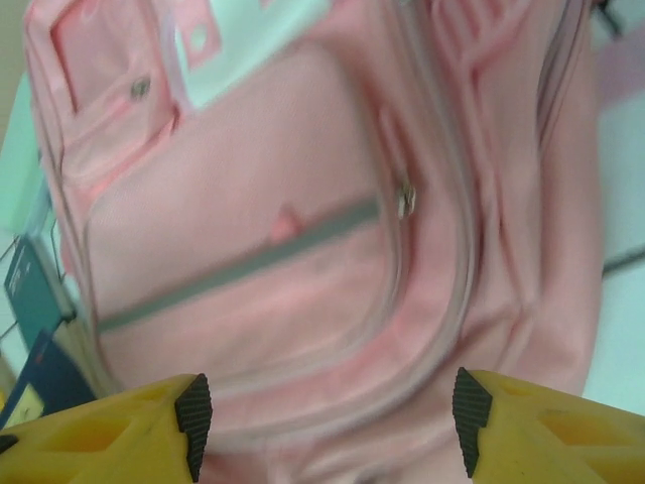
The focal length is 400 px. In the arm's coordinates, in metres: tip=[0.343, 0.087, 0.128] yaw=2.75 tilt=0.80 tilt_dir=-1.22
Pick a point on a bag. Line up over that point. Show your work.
Bag: pixel (328, 217)
Where the gripper would land: (442, 348)
Error right in the image: about -0.042 m
Error up in the image: about 0.055 m
Image right, in the arm's axes = (cos(yaw), sin(yaw)) = (cos(2.75), sin(2.75)) = (-0.924, 0.382)
Image up, in the arm's axes = (-sin(yaw), cos(yaw)) = (-0.382, -0.924)
Move = error right * image right + error up * image up = -0.042 * (-0.924, 0.382) + 0.055 * (-0.382, -0.924) = (0.018, -0.067) m
Target = tip + move = (0.343, 0.087) + (0.018, -0.067) = (0.361, 0.020) m
Distance to move = sqrt(0.018^2 + (-0.067)^2) = 0.069 m
Lined up already (within 0.02 m)? 0.069 >= 0.02, so no
